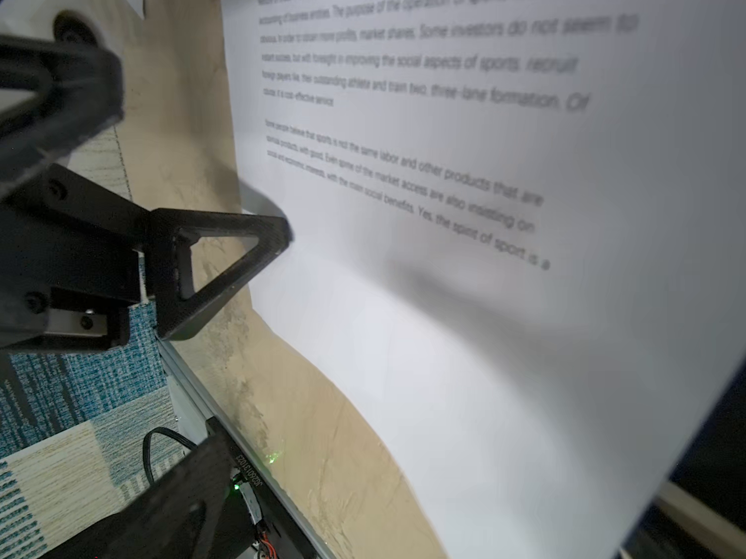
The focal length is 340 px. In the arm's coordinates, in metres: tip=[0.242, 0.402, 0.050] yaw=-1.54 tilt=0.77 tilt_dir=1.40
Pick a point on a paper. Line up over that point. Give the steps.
Paper: at (558, 164)
Spot straight below the gripper: (456, 396)
Gap right in the image ~ 0.025 m
Gap up in the image ~ 0.074 m
Image right, in the arm's axes = (cos(yaw), sin(yaw)) = (cos(-1.54), sin(-1.54)) = (0.031, -1.000)
Image up, in the arm's axes = (-sin(yaw), cos(yaw)) = (1.000, 0.031)
Move = gap right * image right + gap up * image up = 0.025 * (0.031, -1.000) + 0.074 * (1.000, 0.031) = (0.075, -0.023) m
Target = tip + move = (0.242, 0.402) + (0.075, -0.023) = (0.317, 0.379) m
Length of the move = sqrt(0.075**2 + (-0.023)**2) = 0.078 m
Lined up already (within 0.02 m)? 0.078 >= 0.02, so no
